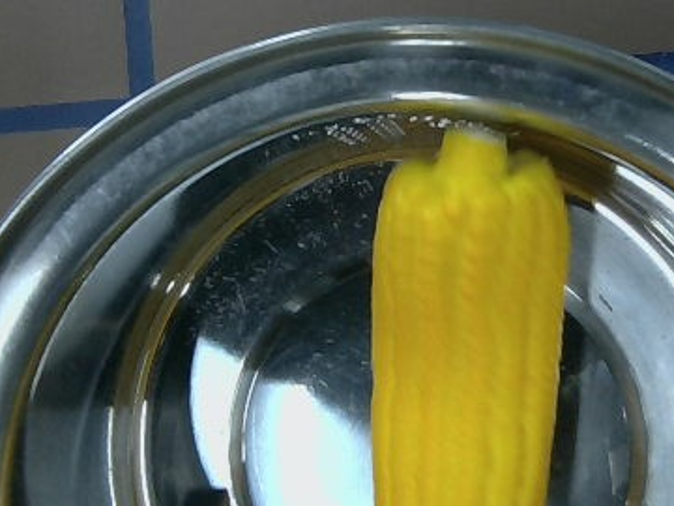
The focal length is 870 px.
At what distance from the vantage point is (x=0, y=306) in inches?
8.08

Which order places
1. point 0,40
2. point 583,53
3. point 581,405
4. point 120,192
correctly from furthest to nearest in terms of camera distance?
point 0,40, point 581,405, point 120,192, point 583,53

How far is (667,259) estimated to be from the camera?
0.24 m

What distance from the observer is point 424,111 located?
0.20 metres

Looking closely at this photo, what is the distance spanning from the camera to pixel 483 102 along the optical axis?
188 millimetres

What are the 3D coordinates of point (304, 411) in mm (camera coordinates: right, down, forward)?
(-11, 52, 294)

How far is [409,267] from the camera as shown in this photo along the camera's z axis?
21.1 cm

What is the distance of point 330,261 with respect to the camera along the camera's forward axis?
28.2cm

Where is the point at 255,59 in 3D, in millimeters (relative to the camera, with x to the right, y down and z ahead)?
(-18, -42, 190)

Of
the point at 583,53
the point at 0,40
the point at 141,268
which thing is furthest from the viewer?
the point at 0,40

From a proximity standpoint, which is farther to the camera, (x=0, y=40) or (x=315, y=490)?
(x=0, y=40)

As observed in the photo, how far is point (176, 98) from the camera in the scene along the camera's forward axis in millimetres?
195

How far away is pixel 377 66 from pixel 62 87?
0.18 meters

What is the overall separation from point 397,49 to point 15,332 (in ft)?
0.36

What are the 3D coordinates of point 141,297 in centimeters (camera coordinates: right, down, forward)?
(-5.5, 1.2, 25.4)

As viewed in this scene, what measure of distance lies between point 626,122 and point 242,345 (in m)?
0.15

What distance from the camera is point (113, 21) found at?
329 millimetres

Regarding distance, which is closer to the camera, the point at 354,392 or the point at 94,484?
the point at 94,484

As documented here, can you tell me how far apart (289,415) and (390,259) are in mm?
100

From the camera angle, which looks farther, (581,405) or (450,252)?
(581,405)

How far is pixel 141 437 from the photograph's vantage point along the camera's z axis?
276 mm

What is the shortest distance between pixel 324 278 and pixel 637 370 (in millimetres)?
103

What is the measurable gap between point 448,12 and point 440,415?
0.16m
